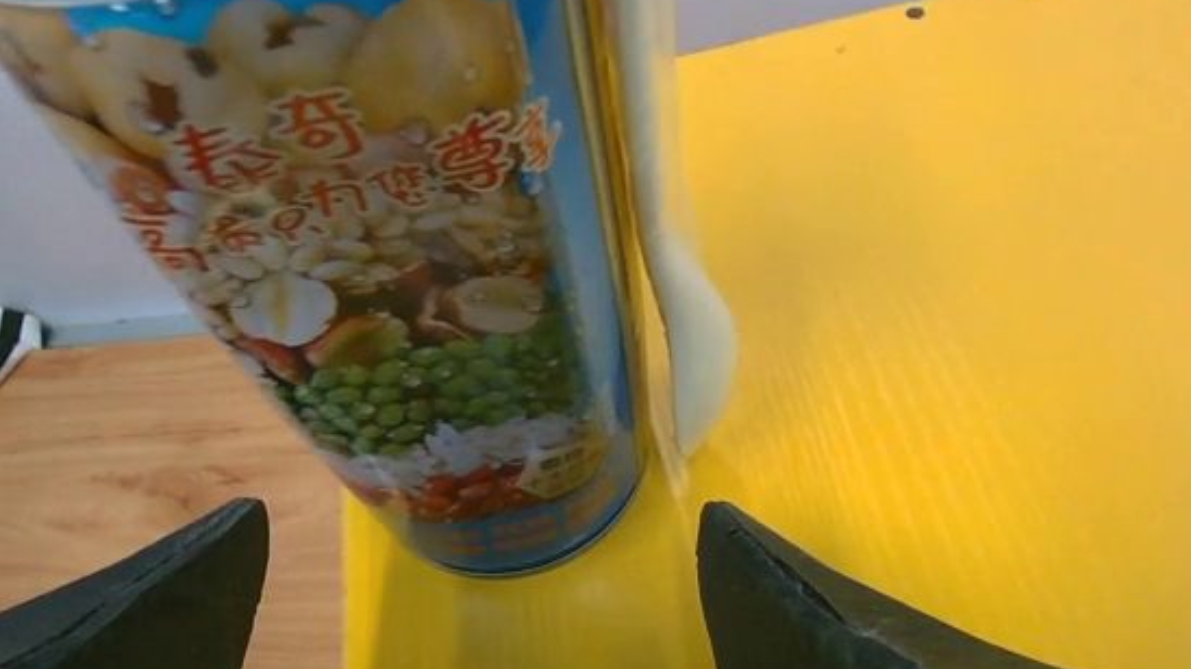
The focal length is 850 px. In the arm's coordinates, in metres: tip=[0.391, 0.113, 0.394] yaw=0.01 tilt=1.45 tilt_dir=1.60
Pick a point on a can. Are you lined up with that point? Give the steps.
Can: pixel (327, 103)
Spot straight below the gripper: (478, 524)
Error right in the image ~ 0.006 m (measured in the arm's xy plane; from this camera angle, the point appears left of the landing spot)
Error up in the image ~ 0.002 m
Image right, in the arm's axes = (cos(yaw), sin(yaw)) = (cos(0.01), sin(0.01)) = (1.000, 0.010)
Image up, in the arm's axes = (-sin(yaw), cos(yaw)) = (-0.010, 1.000)
Move = error right * image right + error up * image up = 0.006 * (1.000, 0.010) + 0.002 * (-0.010, 1.000) = (0.006, 0.002) m
Goal = tip + move = (0.391, 0.113) + (0.006, 0.002) = (0.397, 0.115) m
Distance to move = sqrt(0.006**2 + 0.002**2) = 0.006 m
Lined up (within 0.02 m)? 0.006 < 0.02, so yes
